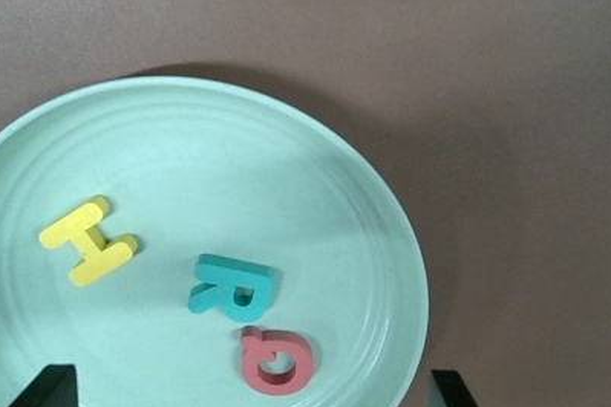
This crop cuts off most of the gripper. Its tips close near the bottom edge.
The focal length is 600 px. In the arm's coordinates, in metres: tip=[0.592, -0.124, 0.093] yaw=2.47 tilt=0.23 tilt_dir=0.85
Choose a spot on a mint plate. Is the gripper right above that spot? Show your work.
Mint plate: at (368, 214)
Where the gripper would land: (269, 250)
Offset right in the picture ≈ 0.041 m
Offset up in the picture ≈ 0.020 m
Picture right, in the arm's axes = (cos(yaw), sin(yaw)) = (cos(2.47), sin(2.47)) = (-0.783, 0.622)
Picture up, in the arm's axes = (-sin(yaw), cos(yaw)) = (-0.622, -0.783)
Move = offset right · picture right + offset up · picture up = 0.041 · (-0.783, 0.622) + 0.020 · (-0.622, -0.783) = (-0.045, 0.010) m
Goal = tip + move = (0.592, -0.124) + (-0.045, 0.010) = (0.547, -0.114) m
Length of the move = √((-0.045)² + 0.010²) = 0.046 m
Lined up (within 0.02 m)? 0.046 ≥ 0.02, so no
